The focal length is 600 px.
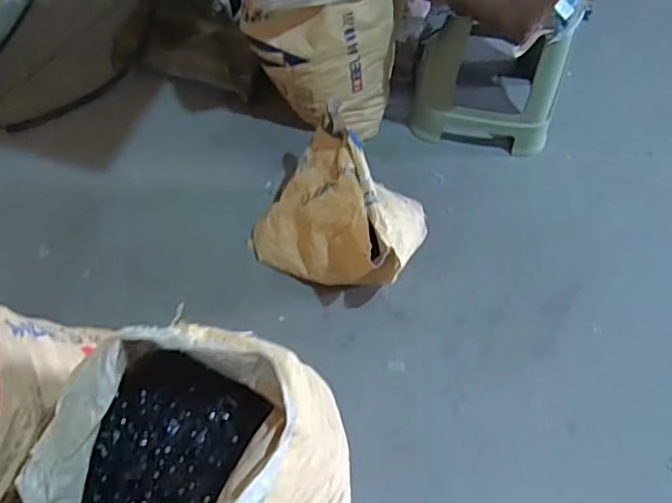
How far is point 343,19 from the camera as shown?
4.533ft

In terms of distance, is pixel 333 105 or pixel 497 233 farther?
pixel 497 233

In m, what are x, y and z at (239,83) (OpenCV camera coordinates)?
(-0.270, -0.469, 1.680)

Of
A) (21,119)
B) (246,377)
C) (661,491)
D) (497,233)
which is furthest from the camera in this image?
(21,119)

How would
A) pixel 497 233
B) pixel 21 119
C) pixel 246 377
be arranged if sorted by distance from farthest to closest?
pixel 21 119, pixel 497 233, pixel 246 377

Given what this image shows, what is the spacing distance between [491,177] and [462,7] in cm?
47.6

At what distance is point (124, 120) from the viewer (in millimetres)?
1735

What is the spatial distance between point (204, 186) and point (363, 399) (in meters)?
0.74

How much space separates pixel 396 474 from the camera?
1.33 meters

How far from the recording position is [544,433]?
1317mm

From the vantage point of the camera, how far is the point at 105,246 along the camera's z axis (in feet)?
5.12

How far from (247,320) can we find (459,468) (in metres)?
0.57

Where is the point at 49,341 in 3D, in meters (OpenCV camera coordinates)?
(-0.495, 0.156, 1.045)

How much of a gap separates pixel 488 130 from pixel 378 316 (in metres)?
0.61

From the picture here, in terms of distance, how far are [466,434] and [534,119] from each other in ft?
2.71

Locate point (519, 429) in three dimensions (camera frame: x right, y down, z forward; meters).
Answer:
(0.402, 0.392, 1.329)

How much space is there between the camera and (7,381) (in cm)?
82.8

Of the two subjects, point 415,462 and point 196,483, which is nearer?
point 196,483

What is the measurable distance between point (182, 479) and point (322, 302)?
0.69 meters

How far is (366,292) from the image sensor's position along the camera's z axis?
1.45m

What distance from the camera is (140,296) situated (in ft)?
4.93

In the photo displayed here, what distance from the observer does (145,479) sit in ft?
2.70
